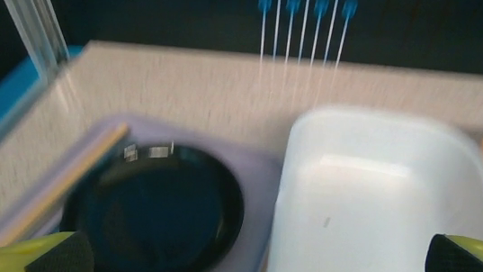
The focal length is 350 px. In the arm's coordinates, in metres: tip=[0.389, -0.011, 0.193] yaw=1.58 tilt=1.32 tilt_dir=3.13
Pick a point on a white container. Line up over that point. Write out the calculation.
White container: pixel (376, 182)
Spot straight below the gripper: below the picture
Error right in the picture ≈ 0.126 m
Error up in the picture ≈ 0.175 m
Picture right, in the arm's axes = (cos(yaw), sin(yaw)) = (cos(1.58), sin(1.58)) = (-0.009, 1.000)
Picture up, in the arm's axes = (-sin(yaw), cos(yaw)) = (-1.000, -0.009)
Move = error right · picture right + error up · picture up = 0.126 · (-0.009, 1.000) + 0.175 · (-1.000, -0.009) = (-0.176, 0.124) m
Goal = tip + move = (0.389, -0.011) + (-0.176, 0.124) = (0.213, 0.113) m
Distance to move = √((-0.176)² + 0.124²) = 0.215 m
Already lined up (within 0.02 m)? 0.215 ≥ 0.02, so no
